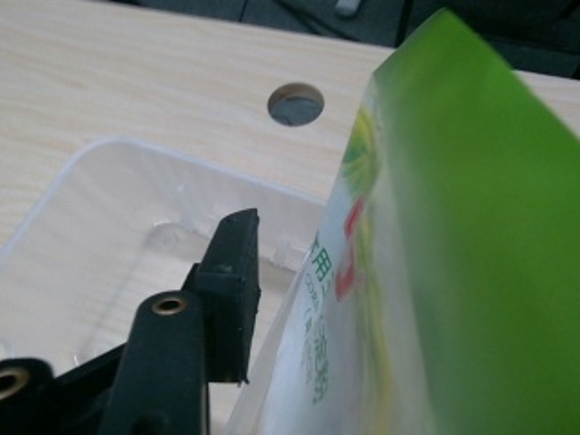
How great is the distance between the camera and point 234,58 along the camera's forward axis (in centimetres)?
37.7

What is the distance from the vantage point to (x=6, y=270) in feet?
0.664

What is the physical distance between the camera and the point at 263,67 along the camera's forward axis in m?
0.369

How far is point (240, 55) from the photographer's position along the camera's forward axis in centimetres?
37.9

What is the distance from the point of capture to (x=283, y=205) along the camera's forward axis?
0.213 meters

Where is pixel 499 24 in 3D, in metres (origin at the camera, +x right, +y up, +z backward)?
(0.631, 0.583, -1.186)

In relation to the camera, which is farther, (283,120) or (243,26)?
(243,26)

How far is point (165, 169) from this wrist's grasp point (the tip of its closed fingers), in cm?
15.3

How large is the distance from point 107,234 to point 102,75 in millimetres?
202

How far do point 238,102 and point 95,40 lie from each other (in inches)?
7.27

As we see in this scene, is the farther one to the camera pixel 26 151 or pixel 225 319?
pixel 26 151

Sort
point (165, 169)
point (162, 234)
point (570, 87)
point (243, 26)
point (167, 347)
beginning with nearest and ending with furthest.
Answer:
point (167, 347)
point (165, 169)
point (162, 234)
point (570, 87)
point (243, 26)

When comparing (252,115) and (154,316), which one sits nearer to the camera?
(154,316)

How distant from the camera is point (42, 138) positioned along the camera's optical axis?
0.354m

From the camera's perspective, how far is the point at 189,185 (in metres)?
0.242

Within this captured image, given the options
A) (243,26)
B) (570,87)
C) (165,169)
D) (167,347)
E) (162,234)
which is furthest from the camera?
(243,26)

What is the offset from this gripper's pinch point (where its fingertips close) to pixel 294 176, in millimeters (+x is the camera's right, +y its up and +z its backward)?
(-4, 39, -202)

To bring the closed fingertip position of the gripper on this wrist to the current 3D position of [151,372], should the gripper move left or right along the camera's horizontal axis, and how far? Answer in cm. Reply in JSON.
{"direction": "left", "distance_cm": 2.8}

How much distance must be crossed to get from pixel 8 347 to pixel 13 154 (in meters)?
0.207

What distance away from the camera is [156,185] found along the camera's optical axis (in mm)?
262

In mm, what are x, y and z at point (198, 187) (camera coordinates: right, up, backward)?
(-56, 18, -239)

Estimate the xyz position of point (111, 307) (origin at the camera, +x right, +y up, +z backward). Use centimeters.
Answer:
(-12.7, -6.4, -27.8)

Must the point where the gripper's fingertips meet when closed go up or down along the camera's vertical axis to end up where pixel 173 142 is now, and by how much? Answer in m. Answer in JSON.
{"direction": "up", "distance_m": 0.072}

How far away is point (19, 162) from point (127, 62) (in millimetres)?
139

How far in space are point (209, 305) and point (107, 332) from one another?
9.04 inches

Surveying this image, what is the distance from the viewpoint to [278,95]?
354 mm

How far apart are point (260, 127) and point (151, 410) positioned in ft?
1.002
